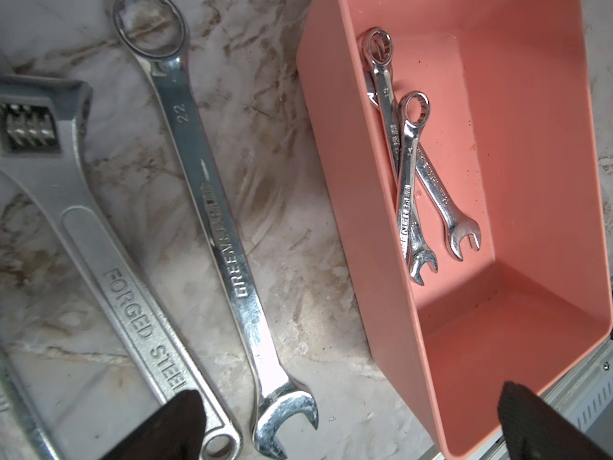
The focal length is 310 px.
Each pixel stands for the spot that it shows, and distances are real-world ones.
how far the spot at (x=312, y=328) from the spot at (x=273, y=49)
16.6 centimetres
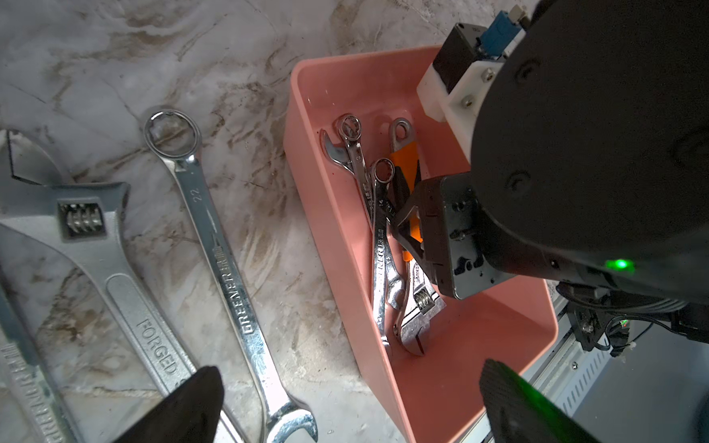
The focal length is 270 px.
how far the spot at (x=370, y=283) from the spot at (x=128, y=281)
17.2 centimetres
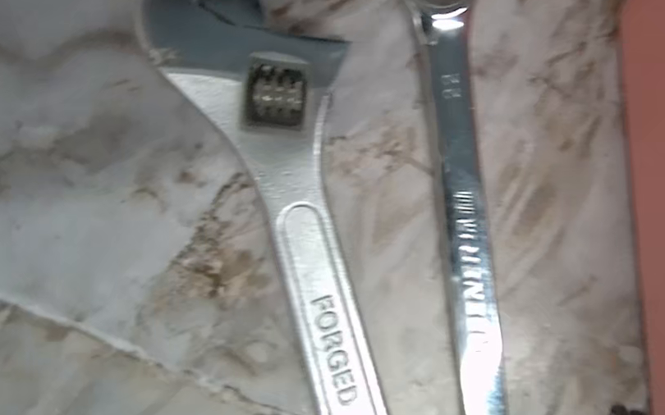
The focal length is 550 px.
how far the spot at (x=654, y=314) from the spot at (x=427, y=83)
12.1 centimetres
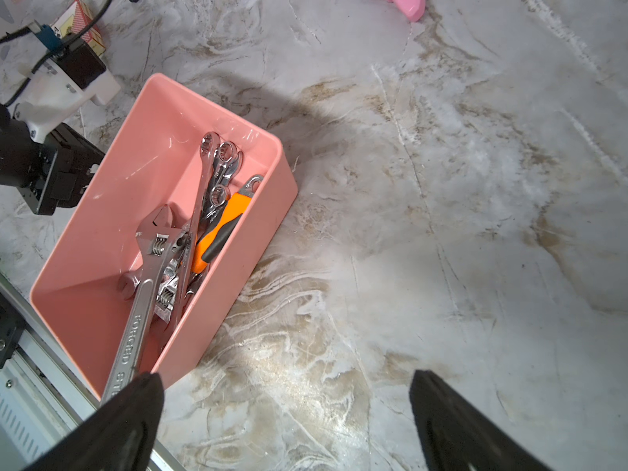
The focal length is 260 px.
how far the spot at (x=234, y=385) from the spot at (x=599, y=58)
40.6 centimetres
